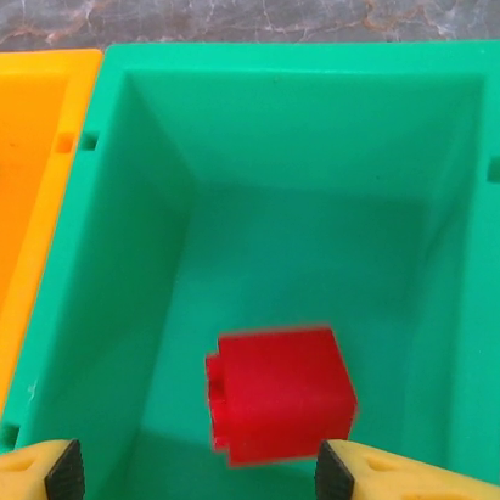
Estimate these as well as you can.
Tell me which of the green bin at [121, 312] and the red brick at [280, 392] sits nearer to the lens. -> the red brick
What gripper opening do I need for the red brick at [280, 392]? No need to be exact. -> around 4cm
distance from the red brick at [280, 392] to the green bin at [121, 312]? No need to be exact. -> around 6cm
